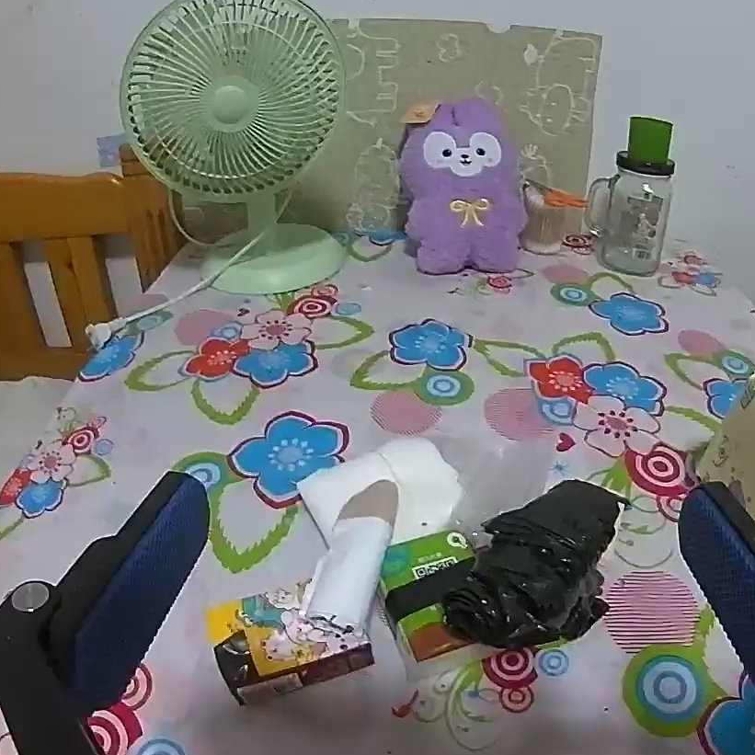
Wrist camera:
<question>Which one is less deep in the scene, the green fan or the purple plush toy?</question>
<answer>green fan</answer>
<question>The purple plush toy: how wide (centimeters)?</question>
<answer>13.2</answer>
<question>The white cloth @ (3, 417) — depth (centimeters)?</question>
<answer>49.9</answer>
